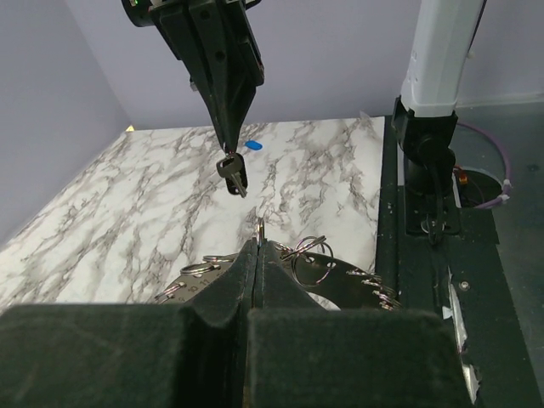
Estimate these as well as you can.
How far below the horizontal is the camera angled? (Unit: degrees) 40°
